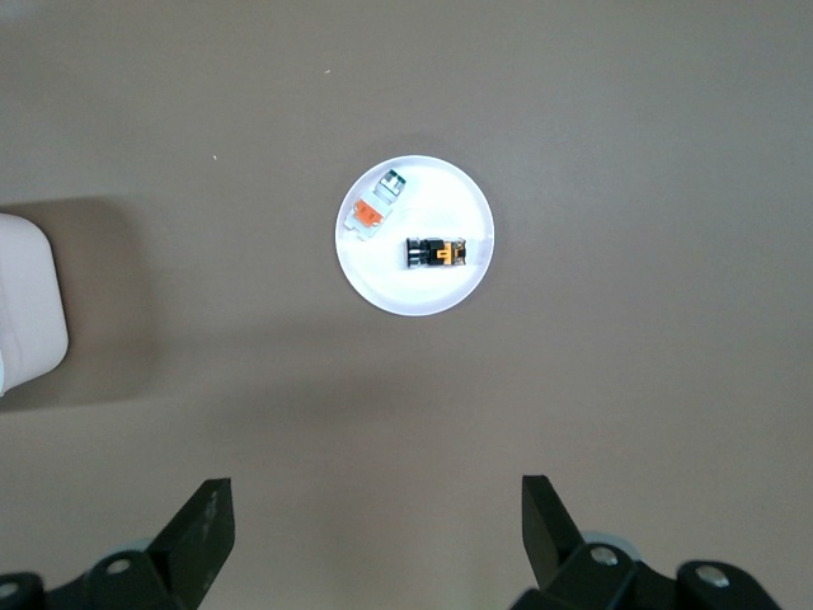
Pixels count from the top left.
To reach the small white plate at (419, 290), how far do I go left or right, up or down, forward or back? 27 mm right, then 29 mm up, then 437 mm forward
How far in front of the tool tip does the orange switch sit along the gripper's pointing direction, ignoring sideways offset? Around 400 mm
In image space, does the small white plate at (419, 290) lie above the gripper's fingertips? Yes
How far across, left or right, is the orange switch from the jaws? 46 mm right
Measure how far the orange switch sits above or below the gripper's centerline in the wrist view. 77 mm up
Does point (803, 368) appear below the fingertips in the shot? No
